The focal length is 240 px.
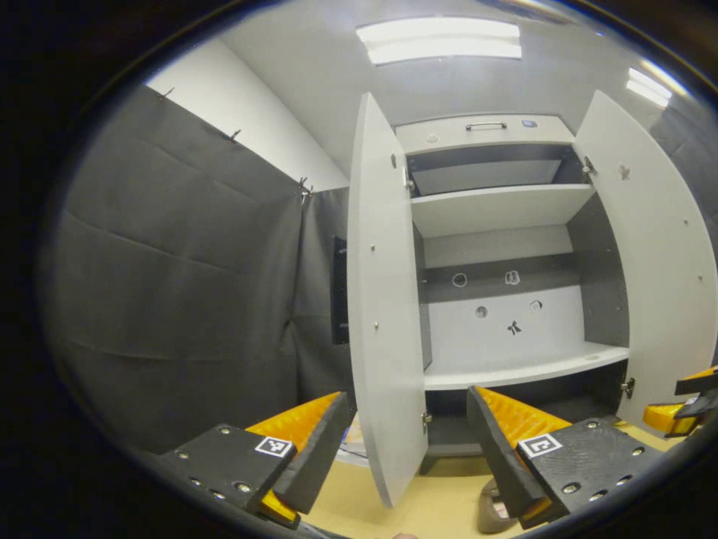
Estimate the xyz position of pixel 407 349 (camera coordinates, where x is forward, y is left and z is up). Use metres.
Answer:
(0.347, -0.072, -0.141)

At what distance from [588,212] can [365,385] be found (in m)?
0.714

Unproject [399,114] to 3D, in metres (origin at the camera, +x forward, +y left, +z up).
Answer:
(1.743, -0.284, 1.620)

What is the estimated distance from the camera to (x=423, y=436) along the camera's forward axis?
35.9 centimetres

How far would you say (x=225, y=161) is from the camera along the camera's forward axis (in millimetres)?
929

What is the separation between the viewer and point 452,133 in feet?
1.710

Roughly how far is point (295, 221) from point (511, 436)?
1.508m

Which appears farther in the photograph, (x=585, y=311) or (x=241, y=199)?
(x=241, y=199)

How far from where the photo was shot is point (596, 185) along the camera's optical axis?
318mm

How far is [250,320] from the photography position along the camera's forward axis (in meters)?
0.962

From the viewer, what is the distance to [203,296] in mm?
771

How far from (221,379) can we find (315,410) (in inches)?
34.15

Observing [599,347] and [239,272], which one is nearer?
[599,347]

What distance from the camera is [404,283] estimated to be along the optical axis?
0.387 m

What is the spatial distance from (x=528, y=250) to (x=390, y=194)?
559mm

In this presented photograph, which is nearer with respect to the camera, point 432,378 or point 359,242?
point 359,242

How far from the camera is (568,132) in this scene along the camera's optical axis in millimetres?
362
